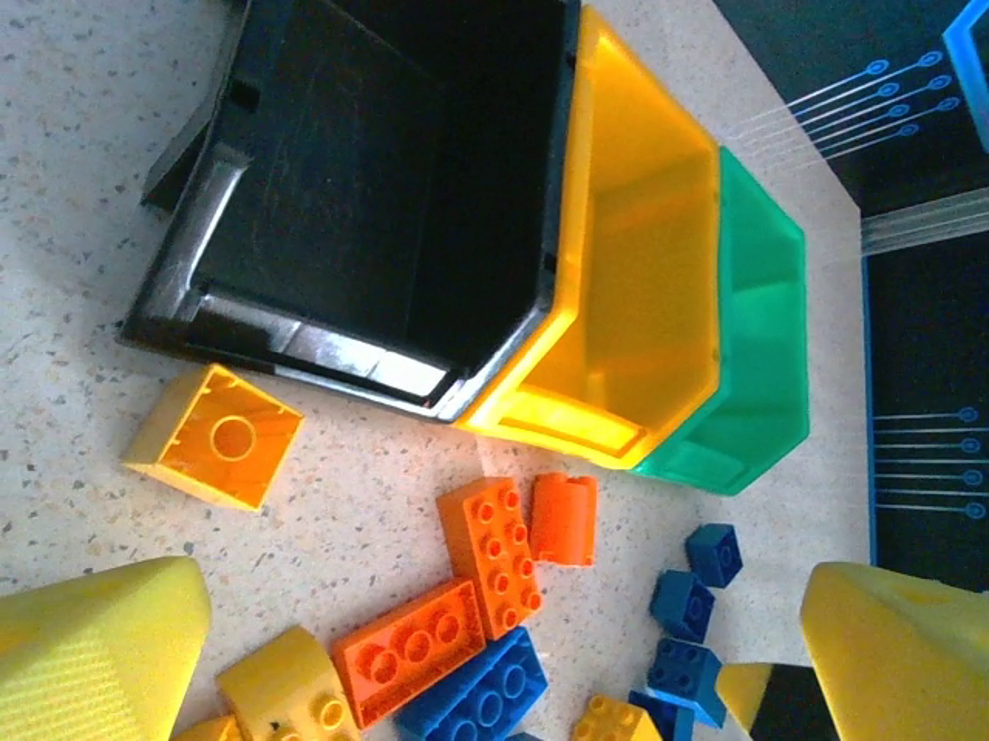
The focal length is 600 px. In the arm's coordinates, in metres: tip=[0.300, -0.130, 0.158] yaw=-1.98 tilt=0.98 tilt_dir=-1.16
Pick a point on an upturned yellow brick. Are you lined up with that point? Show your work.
Upturned yellow brick: at (214, 437)
Where the gripper would land if lowered vertically: (184, 531)
Offset right in the image ≈ -0.007 m, ignoring height (the point only appears right of the landing spot because of the viewpoint)
Offset up in the image ≈ 0.029 m
Image right, in the arm's axes = (cos(yaw), sin(yaw)) = (cos(-1.98), sin(-1.98)) = (-0.398, -0.917)
Image up, in the arm's axes = (-sin(yaw), cos(yaw)) = (0.917, -0.398)
Move = offset right · image right + offset up · image up = -0.007 · (-0.398, -0.917) + 0.029 · (0.917, -0.398) = (0.029, -0.005) m
Target = tip + move = (0.300, -0.130) + (0.029, -0.005) = (0.329, -0.135) m
Length of the move = √(0.029² + (-0.005)²) = 0.029 m
Lined up (within 0.02 m)? 0.029 ≥ 0.02, so no
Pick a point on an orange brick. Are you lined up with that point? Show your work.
Orange brick: at (492, 551)
Where the gripper would land if lowered vertically: (184, 531)
Offset right in the image ≈ 0.120 m
Offset up in the image ≈ -0.012 m
Image right, in the arm's axes = (cos(yaw), sin(yaw)) = (cos(-1.98), sin(-1.98)) = (-0.398, -0.917)
Image up, in the arm's axes = (-sin(yaw), cos(yaw)) = (0.917, -0.398)
Move = offset right · image right + offset up · image up = 0.120 · (-0.398, -0.917) + (-0.012) · (0.917, -0.398) = (-0.059, -0.105) m
Target = tip + move = (0.300, -0.130) + (-0.059, -0.105) = (0.241, -0.235) m
Length of the move = √((-0.059)² + (-0.105)²) = 0.120 m
Lined up (within 0.02 m)? 0.120 ≥ 0.02, so no
